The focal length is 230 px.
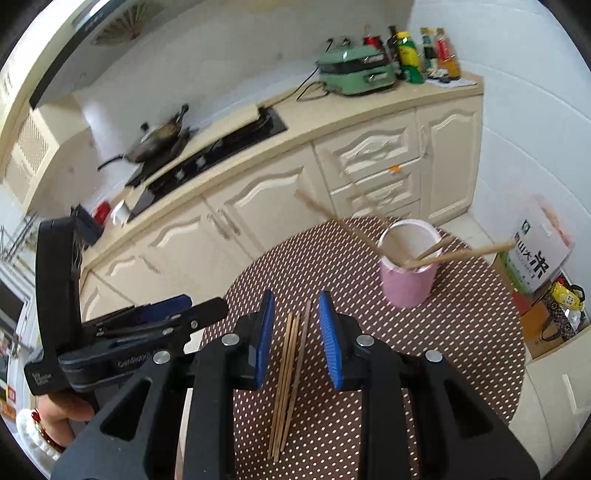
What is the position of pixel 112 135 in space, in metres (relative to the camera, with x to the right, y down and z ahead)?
(-1.030, -0.595, 0.874)

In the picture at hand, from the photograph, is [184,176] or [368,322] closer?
[368,322]

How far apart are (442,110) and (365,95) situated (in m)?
0.30

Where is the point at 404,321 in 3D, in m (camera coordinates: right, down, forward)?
(0.157, 0.116, 0.286)

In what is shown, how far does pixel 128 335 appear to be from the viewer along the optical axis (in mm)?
94

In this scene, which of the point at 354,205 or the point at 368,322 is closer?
the point at 368,322

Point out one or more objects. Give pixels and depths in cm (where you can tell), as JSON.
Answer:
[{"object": "green appliance", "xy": [355, 74], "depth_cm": 61.6}, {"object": "rice bag", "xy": [536, 259]}, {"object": "pink cup", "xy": [406, 284], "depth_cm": 24.8}, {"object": "wok", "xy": [155, 140], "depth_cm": 70.2}]

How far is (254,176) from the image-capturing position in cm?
69.5

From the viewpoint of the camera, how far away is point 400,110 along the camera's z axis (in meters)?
0.60

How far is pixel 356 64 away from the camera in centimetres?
58.6

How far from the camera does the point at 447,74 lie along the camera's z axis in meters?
0.58

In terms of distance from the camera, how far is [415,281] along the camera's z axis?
23.7 centimetres

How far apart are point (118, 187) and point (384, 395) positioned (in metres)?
1.61

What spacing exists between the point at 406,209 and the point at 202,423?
1.06 metres

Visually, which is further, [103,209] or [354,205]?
[103,209]

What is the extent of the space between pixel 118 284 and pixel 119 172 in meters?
0.69

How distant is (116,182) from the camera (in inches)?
42.77

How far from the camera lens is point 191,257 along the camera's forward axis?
0.88 m
